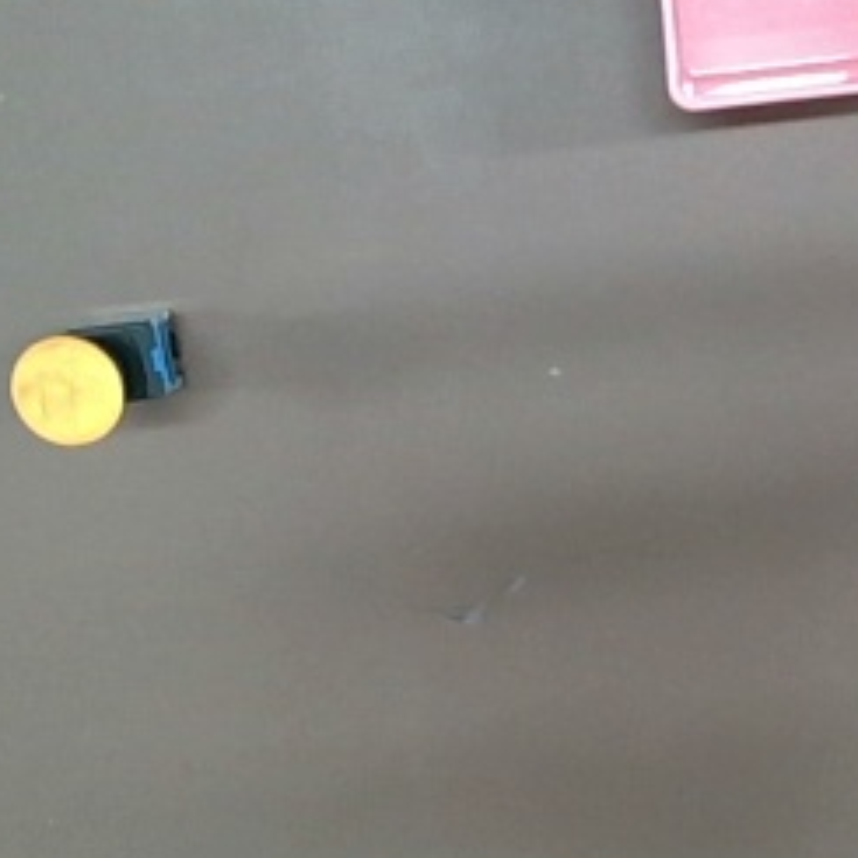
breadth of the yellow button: 4cm
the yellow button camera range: 47cm
